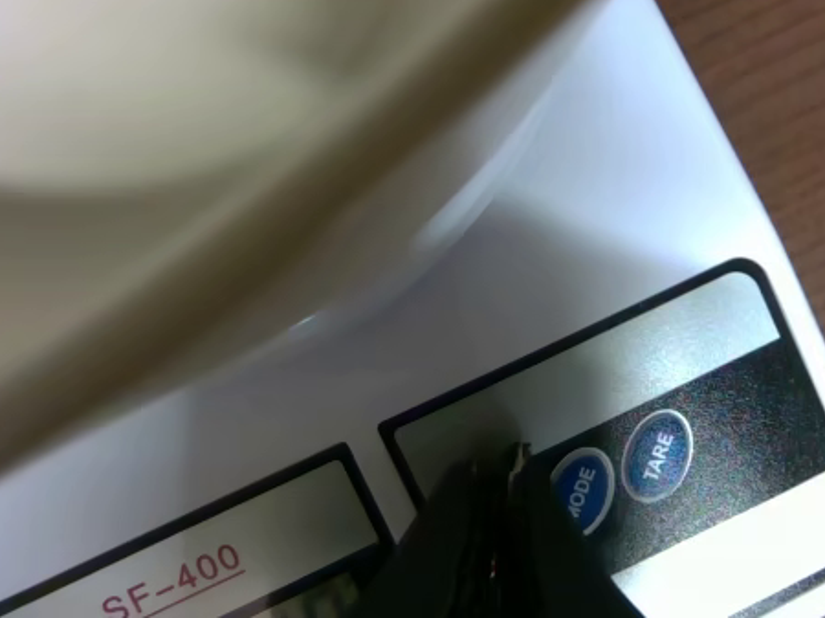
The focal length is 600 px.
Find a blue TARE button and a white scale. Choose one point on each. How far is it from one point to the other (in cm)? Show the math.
Blue TARE button: pixel (659, 452), depth: about 9.6 cm
White scale: pixel (626, 211), depth: about 9.7 cm
Offset in the image plane: about 3.9 cm
Depth offset = 9.7 - 9.6 = 0.1 cm
Distance = sqrt(offset in the image plane^2 + depth offset^2) = sqrt(3.9^2 + 0.1^2) = 3.9 cm
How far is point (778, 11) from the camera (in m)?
0.12
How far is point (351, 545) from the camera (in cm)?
9.4
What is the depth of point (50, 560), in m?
0.09
